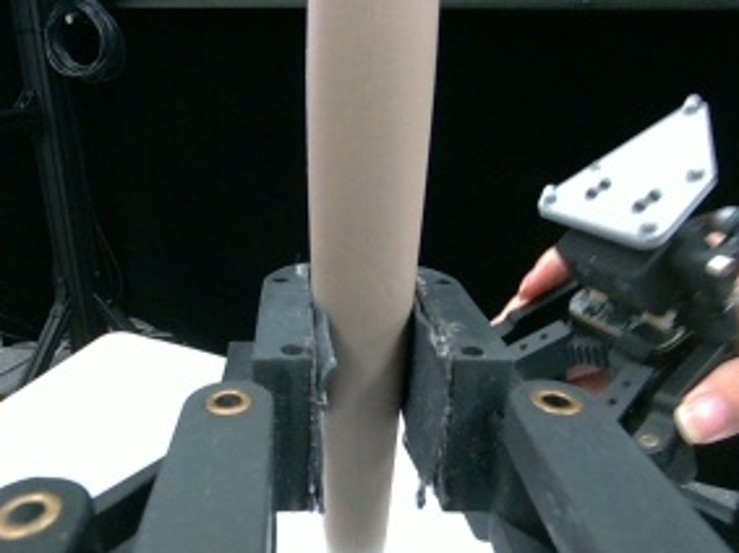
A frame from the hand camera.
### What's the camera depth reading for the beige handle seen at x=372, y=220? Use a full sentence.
Along the camera's viewing axis, the beige handle seen at x=372, y=220 is 8.5 centimetres out.

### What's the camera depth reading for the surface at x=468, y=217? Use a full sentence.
Along the camera's viewing axis, the surface at x=468, y=217 is 111.2 centimetres out.

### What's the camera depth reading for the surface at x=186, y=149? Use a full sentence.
Along the camera's viewing axis, the surface at x=186, y=149 is 121.0 centimetres out.

